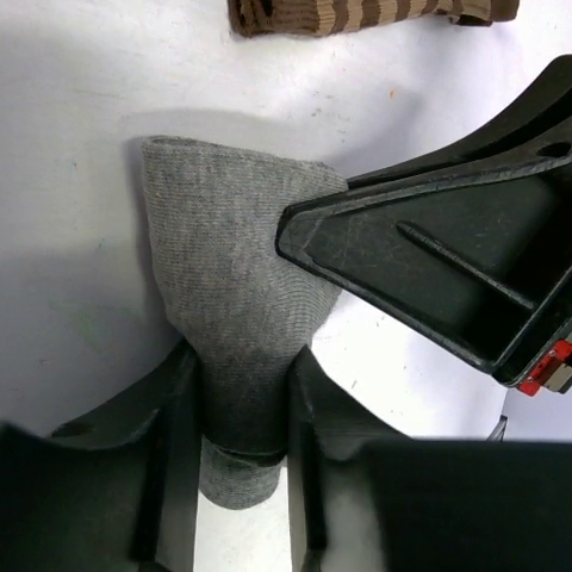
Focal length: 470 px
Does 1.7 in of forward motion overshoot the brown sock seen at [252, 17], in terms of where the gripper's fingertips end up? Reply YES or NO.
NO
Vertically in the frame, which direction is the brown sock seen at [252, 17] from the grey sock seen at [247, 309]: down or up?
up
